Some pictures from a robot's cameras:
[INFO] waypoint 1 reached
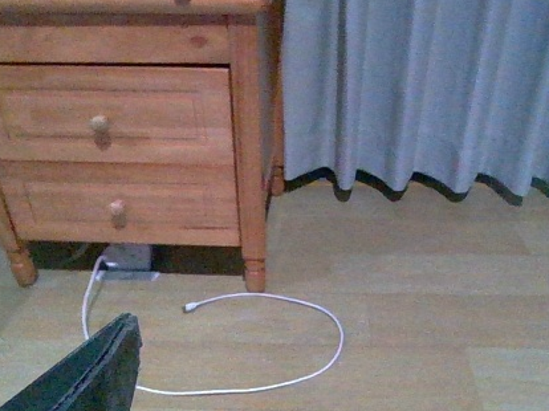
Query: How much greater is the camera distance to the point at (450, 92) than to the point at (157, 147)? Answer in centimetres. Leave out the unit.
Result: 20.6
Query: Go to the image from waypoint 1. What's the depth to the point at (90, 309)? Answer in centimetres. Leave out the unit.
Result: 91.7
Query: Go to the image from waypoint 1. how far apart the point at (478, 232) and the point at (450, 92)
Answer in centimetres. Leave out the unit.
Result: 29.4
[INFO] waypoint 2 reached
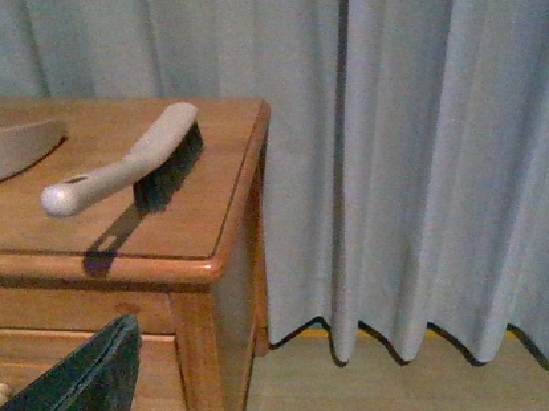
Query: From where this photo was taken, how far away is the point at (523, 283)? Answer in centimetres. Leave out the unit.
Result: 97.7
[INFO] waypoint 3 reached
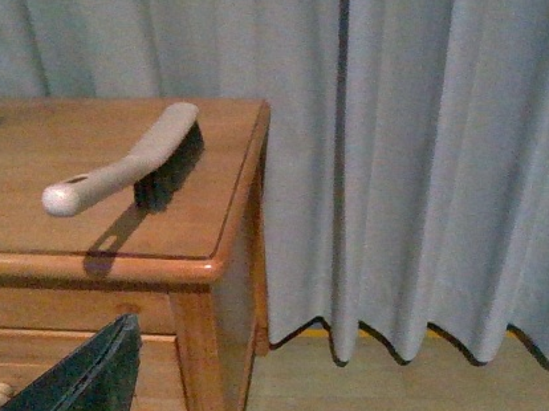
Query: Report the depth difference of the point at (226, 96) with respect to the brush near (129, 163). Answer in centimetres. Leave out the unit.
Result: 32.5
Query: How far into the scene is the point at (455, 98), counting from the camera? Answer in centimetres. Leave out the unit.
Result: 75.0
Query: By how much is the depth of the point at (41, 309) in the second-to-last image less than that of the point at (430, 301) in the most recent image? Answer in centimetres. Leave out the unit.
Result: 52.8
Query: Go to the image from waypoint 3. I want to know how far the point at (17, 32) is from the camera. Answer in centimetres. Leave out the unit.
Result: 74.7
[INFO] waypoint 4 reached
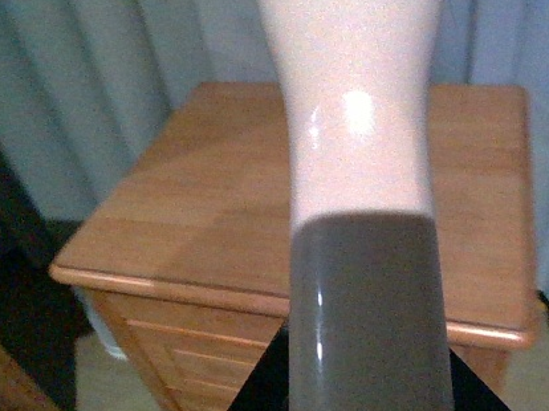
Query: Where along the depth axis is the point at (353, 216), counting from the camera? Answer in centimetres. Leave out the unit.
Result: 8.0
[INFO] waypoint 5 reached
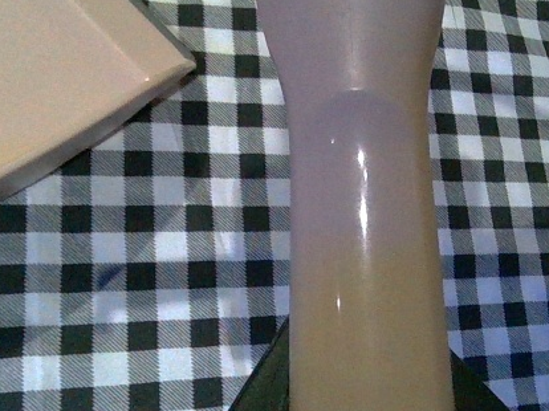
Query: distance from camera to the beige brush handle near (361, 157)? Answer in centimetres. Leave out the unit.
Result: 8.1
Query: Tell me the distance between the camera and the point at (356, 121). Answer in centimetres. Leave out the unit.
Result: 8.3
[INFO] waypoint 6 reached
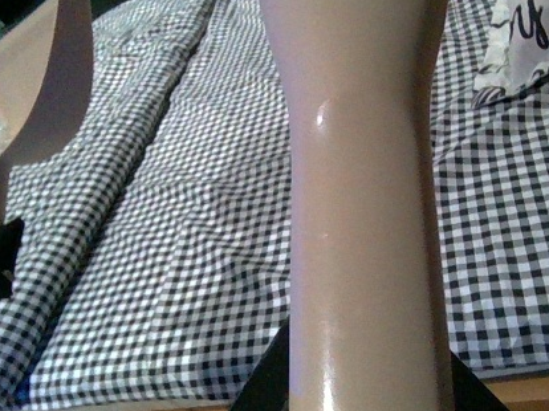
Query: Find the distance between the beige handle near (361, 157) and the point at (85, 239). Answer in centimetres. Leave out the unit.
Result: 92.0
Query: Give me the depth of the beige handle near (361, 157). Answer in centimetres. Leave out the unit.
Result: 8.1
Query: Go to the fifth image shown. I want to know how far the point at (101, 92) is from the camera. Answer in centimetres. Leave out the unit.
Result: 19.1
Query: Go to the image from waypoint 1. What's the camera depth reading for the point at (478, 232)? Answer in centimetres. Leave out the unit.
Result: 106.4
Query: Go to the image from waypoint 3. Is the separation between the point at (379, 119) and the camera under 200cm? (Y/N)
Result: Y
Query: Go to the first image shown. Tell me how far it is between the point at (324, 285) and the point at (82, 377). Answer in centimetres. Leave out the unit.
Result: 88.4
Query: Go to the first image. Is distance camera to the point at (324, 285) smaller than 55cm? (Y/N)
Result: N
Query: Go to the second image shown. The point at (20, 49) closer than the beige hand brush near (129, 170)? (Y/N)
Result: N
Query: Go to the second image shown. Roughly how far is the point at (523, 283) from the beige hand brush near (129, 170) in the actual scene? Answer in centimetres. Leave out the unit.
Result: 81.2
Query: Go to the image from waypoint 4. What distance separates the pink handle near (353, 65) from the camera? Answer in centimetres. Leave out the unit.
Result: 8.8
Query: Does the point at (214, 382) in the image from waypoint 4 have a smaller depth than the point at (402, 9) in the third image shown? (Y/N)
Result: Y
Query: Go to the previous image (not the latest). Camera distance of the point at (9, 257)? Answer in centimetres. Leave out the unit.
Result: 17.8
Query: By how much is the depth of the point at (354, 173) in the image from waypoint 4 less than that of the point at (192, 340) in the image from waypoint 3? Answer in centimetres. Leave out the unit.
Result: 43.1
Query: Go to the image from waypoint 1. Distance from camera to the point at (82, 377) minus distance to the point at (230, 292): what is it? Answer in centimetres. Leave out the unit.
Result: -85.7
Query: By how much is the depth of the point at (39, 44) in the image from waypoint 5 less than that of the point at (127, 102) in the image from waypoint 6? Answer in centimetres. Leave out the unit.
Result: 101.4
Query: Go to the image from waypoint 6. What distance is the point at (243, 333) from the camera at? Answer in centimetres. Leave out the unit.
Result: 65.3
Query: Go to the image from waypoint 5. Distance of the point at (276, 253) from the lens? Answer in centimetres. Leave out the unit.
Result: 19.5
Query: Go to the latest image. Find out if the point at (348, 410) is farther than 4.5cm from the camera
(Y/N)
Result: Y
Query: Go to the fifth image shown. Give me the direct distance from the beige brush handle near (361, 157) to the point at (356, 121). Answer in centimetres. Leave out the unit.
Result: 0.6
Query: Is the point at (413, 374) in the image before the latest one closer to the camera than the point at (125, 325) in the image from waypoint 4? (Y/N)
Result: Y
